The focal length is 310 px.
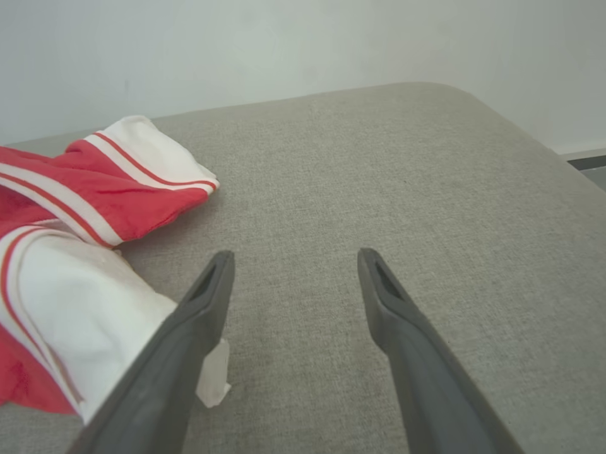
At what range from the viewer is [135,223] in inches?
7.65

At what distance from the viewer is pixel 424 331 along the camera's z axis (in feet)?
0.24

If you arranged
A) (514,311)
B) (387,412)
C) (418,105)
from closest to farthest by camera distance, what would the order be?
(387,412)
(514,311)
(418,105)

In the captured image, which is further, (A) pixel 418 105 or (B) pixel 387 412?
(A) pixel 418 105

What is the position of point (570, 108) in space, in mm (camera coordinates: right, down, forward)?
(582, -258, 658)

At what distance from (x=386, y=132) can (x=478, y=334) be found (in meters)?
0.22

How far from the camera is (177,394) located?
0.211ft

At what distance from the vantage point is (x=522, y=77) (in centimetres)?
60.0

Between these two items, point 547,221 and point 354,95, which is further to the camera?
point 354,95

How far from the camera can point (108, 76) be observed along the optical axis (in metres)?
0.51

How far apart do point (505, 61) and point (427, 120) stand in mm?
393

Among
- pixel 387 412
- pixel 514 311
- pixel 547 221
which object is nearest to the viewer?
pixel 387 412

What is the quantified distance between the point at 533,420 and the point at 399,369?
0.12 metres

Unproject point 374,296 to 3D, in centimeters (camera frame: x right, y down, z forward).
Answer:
(2.1, 2.0, 8.9)

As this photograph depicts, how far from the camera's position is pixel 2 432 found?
136 millimetres

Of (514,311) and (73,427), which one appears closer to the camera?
(73,427)

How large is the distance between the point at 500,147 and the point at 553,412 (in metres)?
0.24

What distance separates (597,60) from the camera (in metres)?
0.59

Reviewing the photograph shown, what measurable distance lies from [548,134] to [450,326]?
0.77m

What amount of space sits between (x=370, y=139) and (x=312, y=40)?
314mm

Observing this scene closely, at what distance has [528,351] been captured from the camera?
0.15 m

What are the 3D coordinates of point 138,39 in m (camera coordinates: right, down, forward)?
(-0.250, -0.285, 0.485)

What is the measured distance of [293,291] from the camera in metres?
0.18
